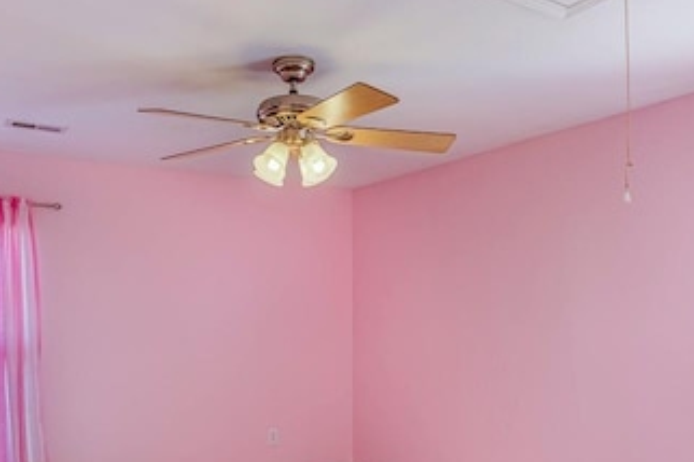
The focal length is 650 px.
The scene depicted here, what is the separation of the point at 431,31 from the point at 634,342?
74.6 inches

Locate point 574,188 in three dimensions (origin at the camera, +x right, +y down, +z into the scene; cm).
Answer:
(121, -21, 363)

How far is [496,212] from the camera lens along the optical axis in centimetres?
406

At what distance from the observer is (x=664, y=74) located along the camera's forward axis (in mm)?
2906

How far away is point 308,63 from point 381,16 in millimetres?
403

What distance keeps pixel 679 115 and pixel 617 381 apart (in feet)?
4.28

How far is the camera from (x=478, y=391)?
4069 mm

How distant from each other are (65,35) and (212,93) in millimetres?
732

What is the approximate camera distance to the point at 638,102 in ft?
10.7

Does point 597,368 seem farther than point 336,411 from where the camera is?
No

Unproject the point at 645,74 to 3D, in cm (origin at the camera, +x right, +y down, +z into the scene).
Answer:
(123, -63, 290)

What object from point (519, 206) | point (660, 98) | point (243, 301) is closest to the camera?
point (660, 98)

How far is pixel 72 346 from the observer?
3.97 meters

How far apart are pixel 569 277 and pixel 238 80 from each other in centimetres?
205

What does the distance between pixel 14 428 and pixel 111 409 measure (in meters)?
0.65

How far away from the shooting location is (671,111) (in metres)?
3.23

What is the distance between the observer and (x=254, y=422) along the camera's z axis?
184 inches

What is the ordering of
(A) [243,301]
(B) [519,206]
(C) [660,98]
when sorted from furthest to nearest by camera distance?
(A) [243,301]
(B) [519,206]
(C) [660,98]

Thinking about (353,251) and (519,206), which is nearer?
(519,206)

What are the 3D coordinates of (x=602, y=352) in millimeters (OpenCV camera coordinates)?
(1322, 650, 3412)

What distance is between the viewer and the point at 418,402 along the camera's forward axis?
453 centimetres

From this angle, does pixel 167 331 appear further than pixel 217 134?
Yes

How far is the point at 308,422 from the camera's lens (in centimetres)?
492
